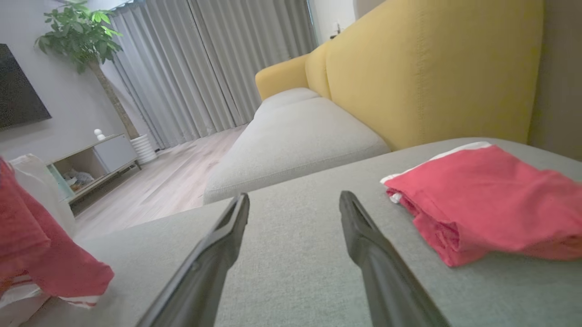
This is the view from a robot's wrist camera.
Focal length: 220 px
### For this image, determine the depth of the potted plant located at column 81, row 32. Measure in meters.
2.30 metres

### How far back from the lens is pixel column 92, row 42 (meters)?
2.45 metres

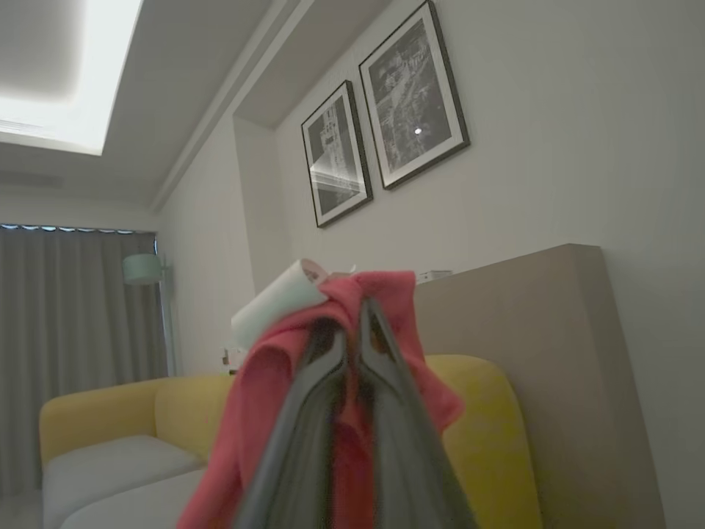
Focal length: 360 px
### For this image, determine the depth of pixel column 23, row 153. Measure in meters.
2.49 metres

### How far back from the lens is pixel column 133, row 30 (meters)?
1.70 metres

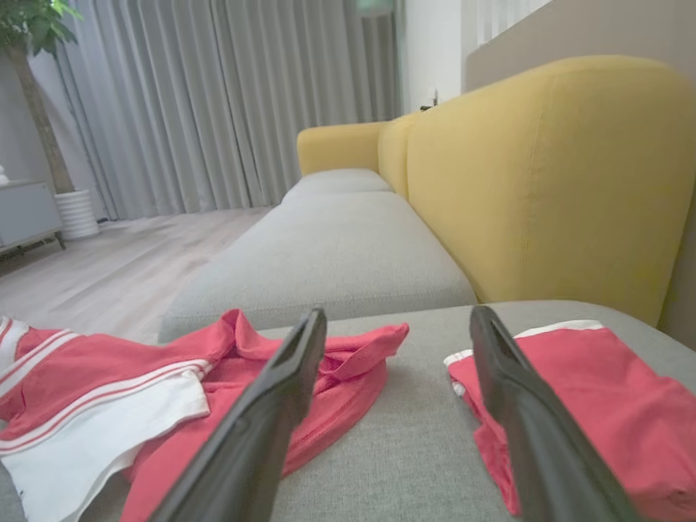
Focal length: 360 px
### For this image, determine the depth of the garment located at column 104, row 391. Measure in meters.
0.30 metres

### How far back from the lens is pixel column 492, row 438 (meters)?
0.21 metres

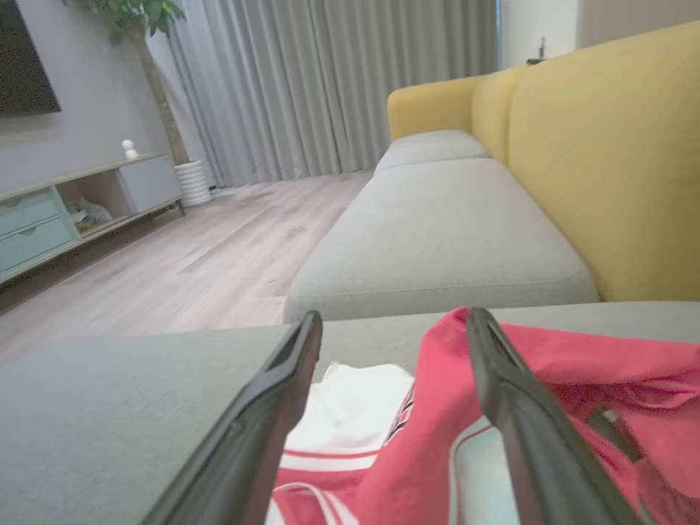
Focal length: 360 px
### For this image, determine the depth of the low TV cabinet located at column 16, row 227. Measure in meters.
1.90 metres

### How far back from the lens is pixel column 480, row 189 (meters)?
1.01 metres

